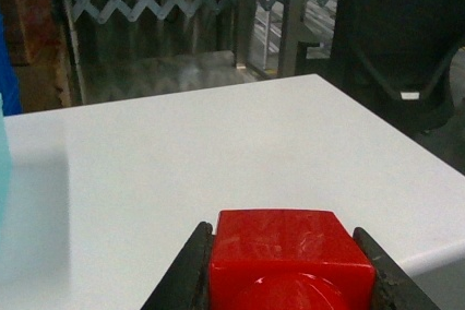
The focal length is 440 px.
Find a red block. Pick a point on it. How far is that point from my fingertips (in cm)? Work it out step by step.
Where the fingertips would meet: pixel (275, 246), depth ~ 10.1 cm
Red block: pixel (287, 301), depth ~ 7.3 cm
Forward = object depth - fingertip depth = 7.3 - 10.1 = -2.8 cm
Right of the fingertips ~ -0.1 cm
Down from the fingertips ~ 0.3 cm
Straight-line distance = sqrt(forward**2 + right**2 + down**2) = sqrt((-2.8)**2 + (-0.1)**2 + 0.3**2) = 2.8 cm
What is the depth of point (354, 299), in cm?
8.3
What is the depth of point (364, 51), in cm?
125.0
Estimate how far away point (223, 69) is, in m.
1.63
